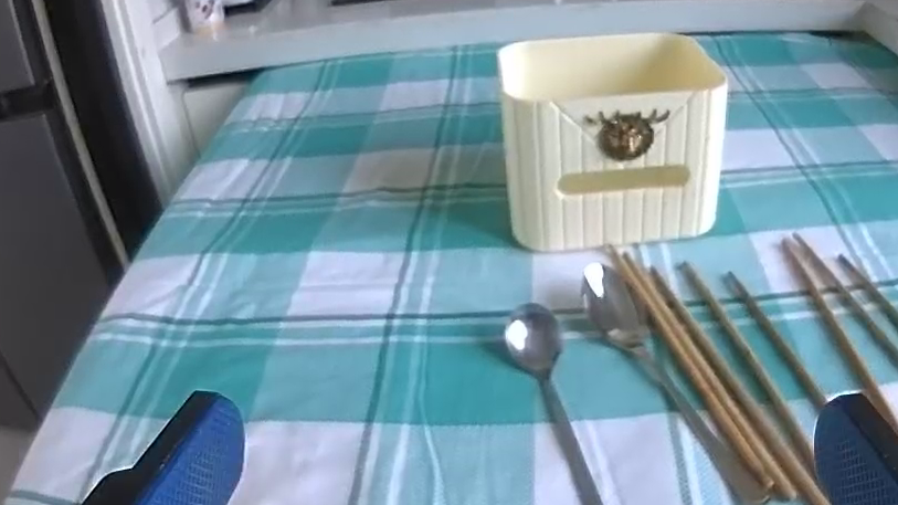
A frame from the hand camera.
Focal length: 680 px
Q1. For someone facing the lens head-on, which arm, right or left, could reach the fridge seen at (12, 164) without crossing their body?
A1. right

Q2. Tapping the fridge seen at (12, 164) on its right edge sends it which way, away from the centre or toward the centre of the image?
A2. away from the centre

